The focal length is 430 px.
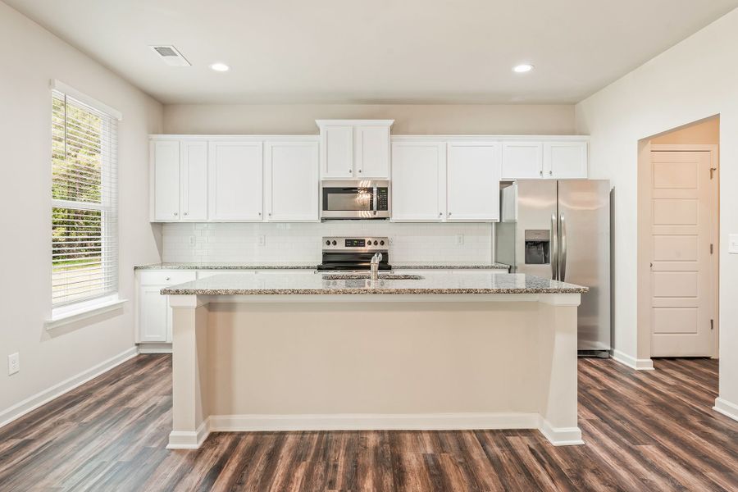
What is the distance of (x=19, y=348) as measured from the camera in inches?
114

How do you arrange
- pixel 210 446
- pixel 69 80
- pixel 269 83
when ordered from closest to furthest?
pixel 210 446 → pixel 69 80 → pixel 269 83

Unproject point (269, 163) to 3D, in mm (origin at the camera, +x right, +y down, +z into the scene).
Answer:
(-1098, -909, 4719)

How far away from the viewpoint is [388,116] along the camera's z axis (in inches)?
198

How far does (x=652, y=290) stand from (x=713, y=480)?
2.45m

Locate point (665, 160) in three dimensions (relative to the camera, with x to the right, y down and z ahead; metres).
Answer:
(2.95, -0.85, 4.25)

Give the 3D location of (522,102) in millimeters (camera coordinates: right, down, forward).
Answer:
(1793, -1669, 4992)

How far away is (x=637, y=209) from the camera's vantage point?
3955mm

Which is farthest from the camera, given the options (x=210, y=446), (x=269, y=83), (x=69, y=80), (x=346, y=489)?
(x=269, y=83)

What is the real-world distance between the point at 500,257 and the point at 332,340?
2.82 m

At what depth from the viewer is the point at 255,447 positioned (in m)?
2.42

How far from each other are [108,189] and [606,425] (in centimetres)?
448

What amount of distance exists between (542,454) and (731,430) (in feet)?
4.39

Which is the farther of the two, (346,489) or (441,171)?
(441,171)

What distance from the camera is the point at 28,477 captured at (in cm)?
212

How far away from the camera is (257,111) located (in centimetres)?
503

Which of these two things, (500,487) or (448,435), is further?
(448,435)

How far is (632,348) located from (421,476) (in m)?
2.89

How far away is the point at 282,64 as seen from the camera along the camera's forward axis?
3.81 metres

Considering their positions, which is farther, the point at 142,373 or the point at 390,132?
the point at 390,132

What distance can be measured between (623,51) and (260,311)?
356 cm

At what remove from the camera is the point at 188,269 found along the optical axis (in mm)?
4379

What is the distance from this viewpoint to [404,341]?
2.66 meters
